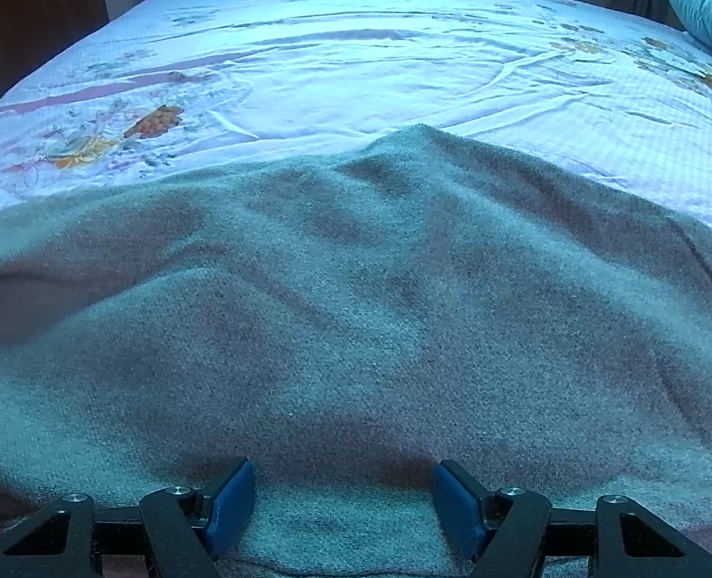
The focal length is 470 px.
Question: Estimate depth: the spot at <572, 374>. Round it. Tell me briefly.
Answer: About 0.17 meters from the camera.

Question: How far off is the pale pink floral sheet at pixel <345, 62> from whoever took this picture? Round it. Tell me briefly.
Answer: Roughly 0.46 meters from the viewpoint.

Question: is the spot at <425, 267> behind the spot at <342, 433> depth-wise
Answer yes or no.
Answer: Yes.

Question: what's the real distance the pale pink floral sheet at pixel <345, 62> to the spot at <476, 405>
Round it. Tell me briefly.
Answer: Around 0.42 meters, point to point.

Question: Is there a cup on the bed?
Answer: No, there's no cup in view.

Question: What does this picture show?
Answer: A grey-green cloth lies on a bed with a pale floral sheet, with two black and blue gripper fingers at the bottom of the view.

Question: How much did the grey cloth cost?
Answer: The photo can't tell me what the cloth cost.

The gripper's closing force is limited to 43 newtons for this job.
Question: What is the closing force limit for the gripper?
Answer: The closing force limit is 43 newtons.

